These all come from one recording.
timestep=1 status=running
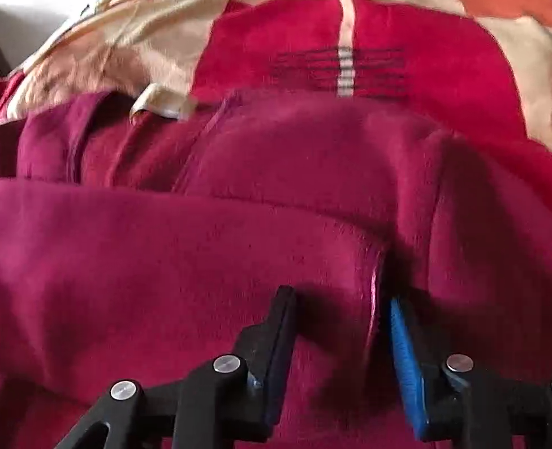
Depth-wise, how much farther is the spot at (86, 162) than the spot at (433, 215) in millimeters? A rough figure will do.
74 mm
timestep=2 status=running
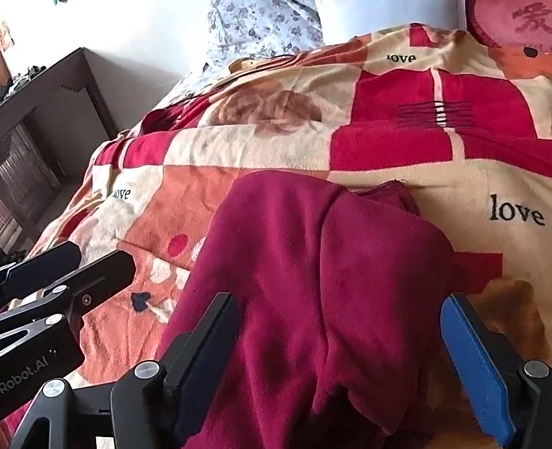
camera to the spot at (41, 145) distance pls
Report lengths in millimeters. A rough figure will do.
2074 mm
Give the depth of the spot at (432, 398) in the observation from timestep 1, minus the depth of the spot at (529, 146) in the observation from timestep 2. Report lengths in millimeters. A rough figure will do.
-218 mm
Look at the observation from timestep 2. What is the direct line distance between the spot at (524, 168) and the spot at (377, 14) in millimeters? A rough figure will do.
629 mm
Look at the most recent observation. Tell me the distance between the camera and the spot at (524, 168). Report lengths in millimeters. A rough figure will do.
271 mm
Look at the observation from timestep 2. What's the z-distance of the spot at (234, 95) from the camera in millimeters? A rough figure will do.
550 mm
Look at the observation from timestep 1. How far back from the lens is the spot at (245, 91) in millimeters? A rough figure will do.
175 mm
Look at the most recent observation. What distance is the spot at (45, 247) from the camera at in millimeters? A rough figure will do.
502 mm
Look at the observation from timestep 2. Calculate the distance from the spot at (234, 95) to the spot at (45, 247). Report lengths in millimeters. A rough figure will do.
415 mm
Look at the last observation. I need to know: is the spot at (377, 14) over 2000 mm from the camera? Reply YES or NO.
NO
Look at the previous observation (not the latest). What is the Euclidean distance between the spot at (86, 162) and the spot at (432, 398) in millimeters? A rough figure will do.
199 mm
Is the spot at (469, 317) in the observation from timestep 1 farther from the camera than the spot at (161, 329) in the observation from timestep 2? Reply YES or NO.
NO
